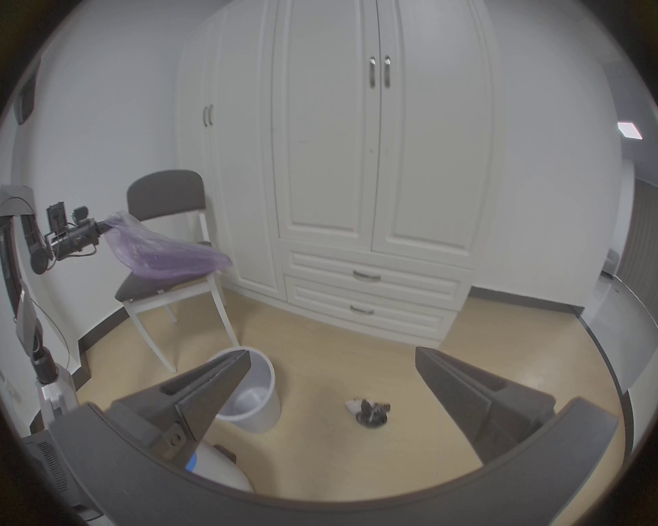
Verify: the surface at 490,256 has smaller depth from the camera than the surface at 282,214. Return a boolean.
False

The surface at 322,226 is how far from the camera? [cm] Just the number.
67.2

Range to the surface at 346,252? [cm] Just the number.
67.5

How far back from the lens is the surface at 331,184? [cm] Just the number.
58.4

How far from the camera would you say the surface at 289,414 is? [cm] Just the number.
50.0

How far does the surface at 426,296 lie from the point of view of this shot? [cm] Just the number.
62.3

